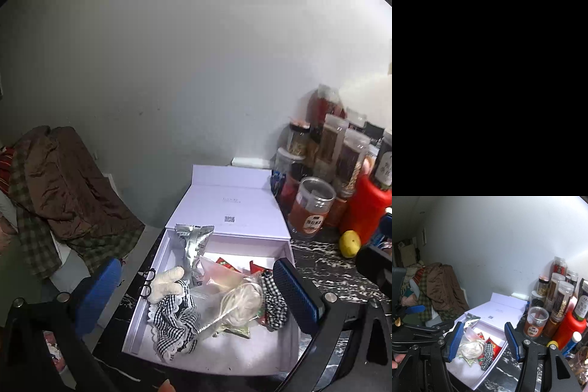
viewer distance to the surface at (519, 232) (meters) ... 0.409
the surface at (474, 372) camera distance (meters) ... 0.212
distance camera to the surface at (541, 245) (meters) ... 0.367
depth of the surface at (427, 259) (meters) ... 1.490
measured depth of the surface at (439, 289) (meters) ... 0.738
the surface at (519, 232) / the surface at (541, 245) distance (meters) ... 0.137
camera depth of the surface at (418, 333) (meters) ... 0.084
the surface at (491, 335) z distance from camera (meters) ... 0.354
